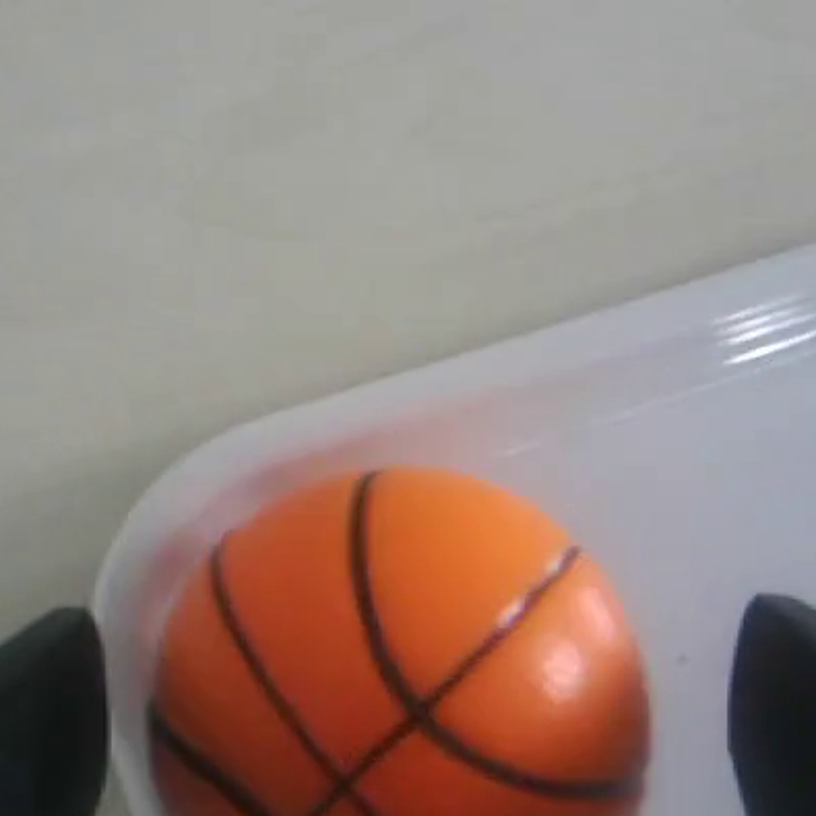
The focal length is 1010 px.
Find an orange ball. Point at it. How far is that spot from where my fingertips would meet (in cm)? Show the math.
Where the fingertips would meet: at (435, 720), depth ~ 12.0 cm
Orange ball: at (399, 722), depth ~ 9.8 cm
Forward = object depth - fingertip depth = 9.8 - 12.0 = -2.2 cm
Right of the fingertips ~ -0.4 cm
Down from the fingertips ~ -0.6 cm
Total distance = sqrt(forward**2 + right**2 + down**2) = sqrt((-2.2)**2 + (-0.4)**2 + (-0.6)**2) = 2.3 cm
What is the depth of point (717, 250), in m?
0.158
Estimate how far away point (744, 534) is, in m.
0.161
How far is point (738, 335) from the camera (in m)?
0.158
